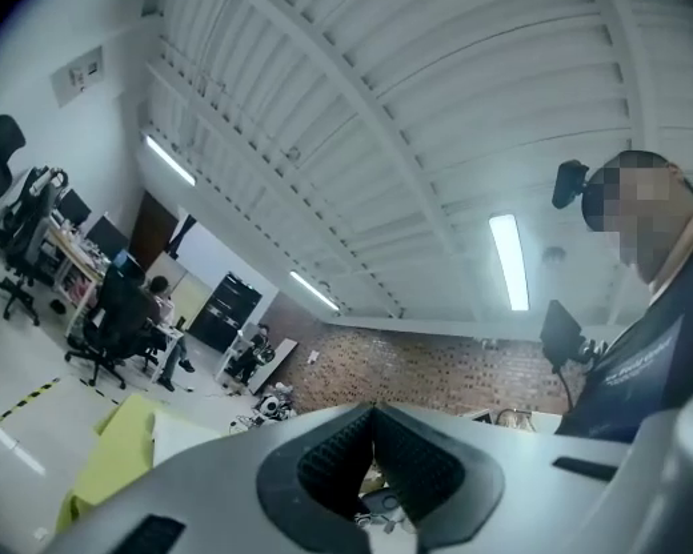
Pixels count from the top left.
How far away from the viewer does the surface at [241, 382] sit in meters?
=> 3.83 m
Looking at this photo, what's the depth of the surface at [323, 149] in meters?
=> 1.90 m
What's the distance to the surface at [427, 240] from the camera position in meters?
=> 2.16 m
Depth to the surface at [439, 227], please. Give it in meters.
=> 1.74 m
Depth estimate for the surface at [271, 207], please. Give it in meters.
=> 3.06 m
